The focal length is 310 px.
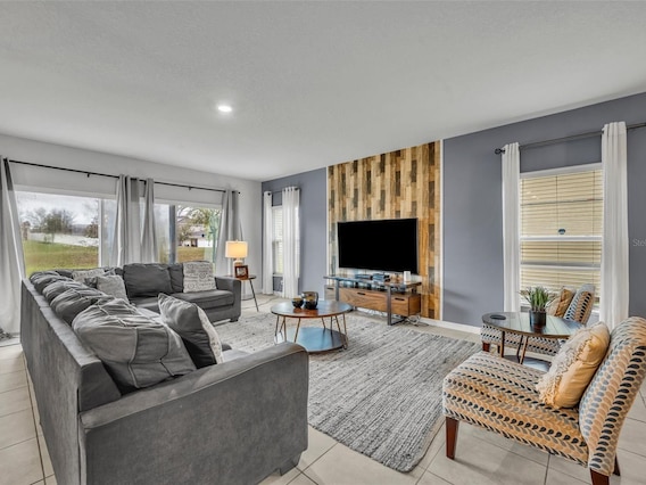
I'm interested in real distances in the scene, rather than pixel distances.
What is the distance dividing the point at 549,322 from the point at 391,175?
295 cm

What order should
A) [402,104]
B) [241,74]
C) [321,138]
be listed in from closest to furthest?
1. [241,74]
2. [402,104]
3. [321,138]

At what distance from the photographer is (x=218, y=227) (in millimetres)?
6223

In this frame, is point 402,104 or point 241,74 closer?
point 241,74

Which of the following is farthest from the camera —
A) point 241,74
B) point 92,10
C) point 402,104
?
point 402,104

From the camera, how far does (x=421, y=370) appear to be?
296 cm

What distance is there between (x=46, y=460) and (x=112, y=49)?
8.73 feet

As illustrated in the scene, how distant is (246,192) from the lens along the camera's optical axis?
22.2 ft

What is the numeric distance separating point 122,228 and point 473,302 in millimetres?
5167

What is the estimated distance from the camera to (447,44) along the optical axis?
90.1 inches

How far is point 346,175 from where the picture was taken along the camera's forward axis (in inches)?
219

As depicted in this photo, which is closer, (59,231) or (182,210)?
(59,231)

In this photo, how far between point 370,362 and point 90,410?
2.48 meters

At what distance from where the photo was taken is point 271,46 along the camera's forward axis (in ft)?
7.29

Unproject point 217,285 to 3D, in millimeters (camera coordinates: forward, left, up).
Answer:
(4882, 1667, -670)

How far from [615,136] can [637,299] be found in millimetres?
1591

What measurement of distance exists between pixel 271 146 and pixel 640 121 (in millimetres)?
4029

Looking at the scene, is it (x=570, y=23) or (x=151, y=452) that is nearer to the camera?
(x=151, y=452)

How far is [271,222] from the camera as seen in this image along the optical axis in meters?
6.83

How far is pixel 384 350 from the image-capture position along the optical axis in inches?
136

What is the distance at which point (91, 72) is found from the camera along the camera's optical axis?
97.0 inches

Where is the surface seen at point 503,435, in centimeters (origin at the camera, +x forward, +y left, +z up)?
(164, -91, -98)

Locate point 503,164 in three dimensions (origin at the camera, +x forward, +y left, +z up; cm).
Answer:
(386, -214, 93)
